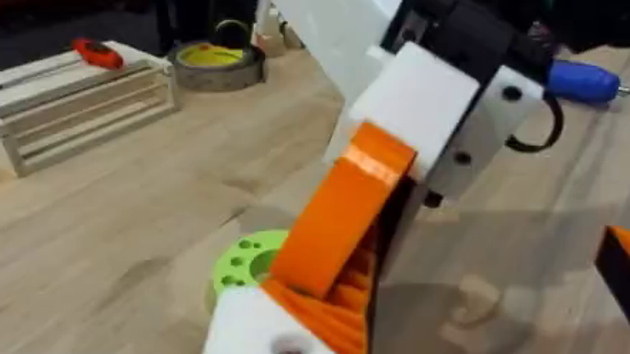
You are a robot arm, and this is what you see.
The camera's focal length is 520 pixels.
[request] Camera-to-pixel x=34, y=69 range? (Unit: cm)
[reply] 56.2cm.
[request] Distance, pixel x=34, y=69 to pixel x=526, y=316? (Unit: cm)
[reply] 52.2cm.
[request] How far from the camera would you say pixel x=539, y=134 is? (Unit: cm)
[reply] 57.8cm.
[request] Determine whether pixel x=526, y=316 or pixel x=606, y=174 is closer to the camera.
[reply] Pixel x=526, y=316.
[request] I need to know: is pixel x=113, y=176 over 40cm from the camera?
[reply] Yes.
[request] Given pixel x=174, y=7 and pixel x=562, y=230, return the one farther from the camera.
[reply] Pixel x=174, y=7.
